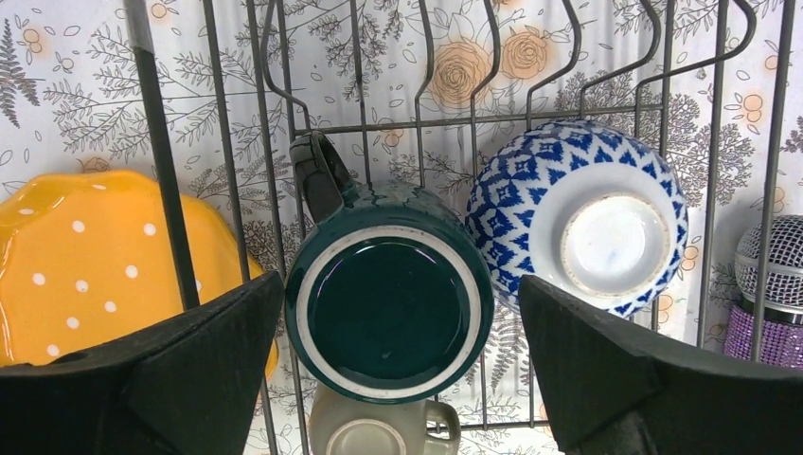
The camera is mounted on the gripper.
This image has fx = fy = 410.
Does a leftward translation of the gripper move it toward the yellow dotted plate at (x=86, y=257)? Return JSON.
Answer:
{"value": true}
would the upturned dark teal mug at (x=388, y=303) travel farther from the camera or closer to it on its way to the yellow dotted plate at (x=86, y=257)? Return JSON.
Answer:
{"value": "farther"}
What's the sideways direction that gets the gripper in line with the blue patterned bowl at (x=579, y=218)? Return JSON.
Answer:
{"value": "right"}
Compared to the blue patterned bowl at (x=579, y=218), does the upturned dark teal mug at (x=388, y=303) lie to the left or the right in this wrist-camera image? Return JSON.
Answer:
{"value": "left"}
From the small greyish cup at (x=383, y=431), which vertical direction in the image leads to the yellow dotted plate at (x=86, y=257)? Say up or down. Return JSON.
Answer:
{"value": "up"}
Which way in the image, up or down, should the robot move the blue patterned bowl at (x=579, y=218) to put it at the small greyish cup at (x=383, y=431)? Return JSON.
Answer:
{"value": "down"}
Against the small greyish cup at (x=383, y=431), is the yellow dotted plate at (x=86, y=257) positioned right or left in this shot? Return JSON.
Answer:
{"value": "left"}
